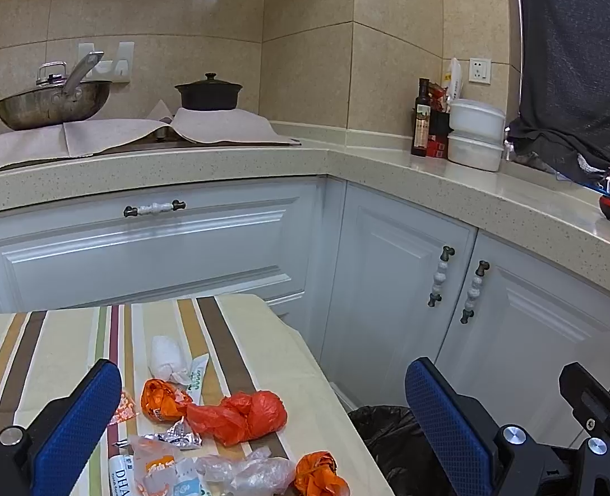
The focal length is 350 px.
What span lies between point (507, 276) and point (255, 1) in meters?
1.257

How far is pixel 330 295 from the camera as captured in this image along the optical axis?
0.914 metres

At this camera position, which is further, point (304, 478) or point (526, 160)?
point (526, 160)

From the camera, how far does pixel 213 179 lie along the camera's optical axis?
0.649 m

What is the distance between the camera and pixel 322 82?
95.6 centimetres

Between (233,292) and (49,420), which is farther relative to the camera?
(233,292)

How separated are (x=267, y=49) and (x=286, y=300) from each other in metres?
0.925

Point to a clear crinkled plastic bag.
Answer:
(255, 472)

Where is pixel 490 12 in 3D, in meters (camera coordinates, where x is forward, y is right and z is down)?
(0.847, 0.654, -0.799)

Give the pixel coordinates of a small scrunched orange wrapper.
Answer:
[163, 399]

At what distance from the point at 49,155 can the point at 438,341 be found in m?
0.839

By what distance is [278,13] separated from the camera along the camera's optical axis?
105.1cm

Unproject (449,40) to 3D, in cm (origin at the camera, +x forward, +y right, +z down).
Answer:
(101.3, 54.4, -75.0)

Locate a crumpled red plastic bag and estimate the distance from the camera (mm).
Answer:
[243, 414], 299 mm

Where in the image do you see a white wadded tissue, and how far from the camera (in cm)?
(166, 357), 35.4 cm

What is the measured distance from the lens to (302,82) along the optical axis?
3.371 ft

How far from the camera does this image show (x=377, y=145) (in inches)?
38.62

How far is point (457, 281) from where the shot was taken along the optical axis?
59.2 centimetres

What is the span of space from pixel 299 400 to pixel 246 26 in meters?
1.279

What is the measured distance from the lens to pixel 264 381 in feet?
1.268

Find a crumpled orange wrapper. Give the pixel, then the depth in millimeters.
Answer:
(318, 490), 213 millimeters
